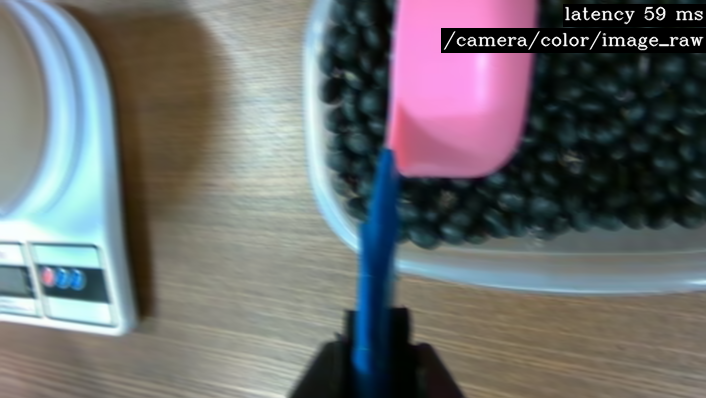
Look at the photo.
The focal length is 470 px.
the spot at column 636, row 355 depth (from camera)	19.8 cm.
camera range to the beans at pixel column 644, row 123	16.3 cm.
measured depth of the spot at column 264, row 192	26.8 cm.
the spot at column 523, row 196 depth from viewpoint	16.8 cm.
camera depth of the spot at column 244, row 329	28.5 cm.
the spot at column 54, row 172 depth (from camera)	28.3 cm.
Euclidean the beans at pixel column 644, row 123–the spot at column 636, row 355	10.4 cm.
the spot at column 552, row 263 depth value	14.4 cm.
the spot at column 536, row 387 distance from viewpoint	21.7 cm.
